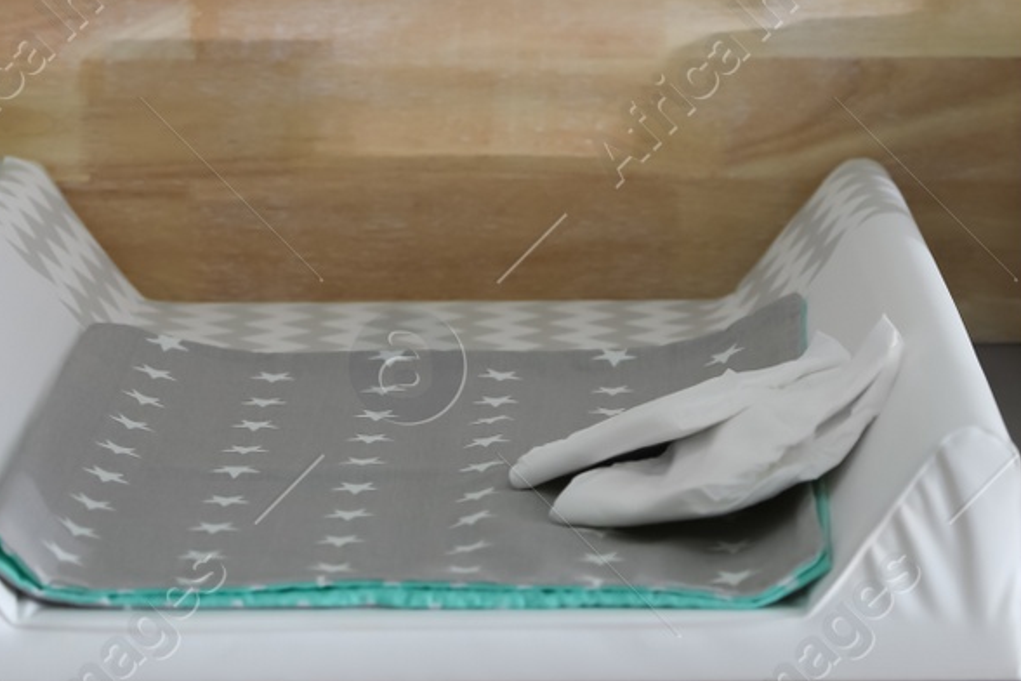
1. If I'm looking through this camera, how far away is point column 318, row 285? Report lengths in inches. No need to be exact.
68 in
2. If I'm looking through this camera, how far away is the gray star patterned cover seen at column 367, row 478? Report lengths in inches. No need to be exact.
56 in
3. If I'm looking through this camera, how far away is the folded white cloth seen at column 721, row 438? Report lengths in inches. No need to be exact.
54 in
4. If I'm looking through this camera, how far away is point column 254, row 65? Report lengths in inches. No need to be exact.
67 in
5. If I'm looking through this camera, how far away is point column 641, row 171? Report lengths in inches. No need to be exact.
68 in
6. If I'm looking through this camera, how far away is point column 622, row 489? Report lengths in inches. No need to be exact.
53 in
